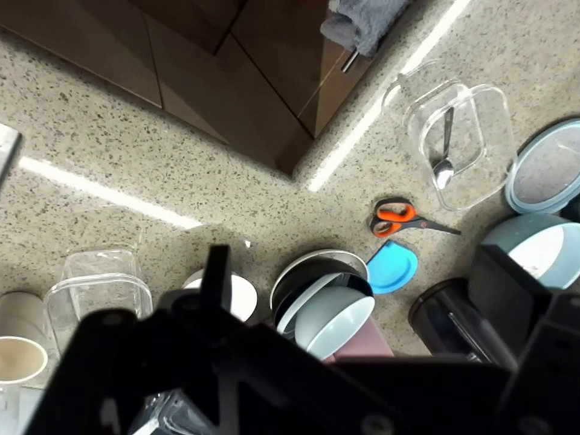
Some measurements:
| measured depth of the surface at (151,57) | 82 cm |
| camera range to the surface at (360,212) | 72 cm |
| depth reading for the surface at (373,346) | 79 cm |
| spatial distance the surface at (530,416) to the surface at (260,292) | 70 cm |
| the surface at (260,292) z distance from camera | 76 cm |
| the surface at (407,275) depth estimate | 83 cm |
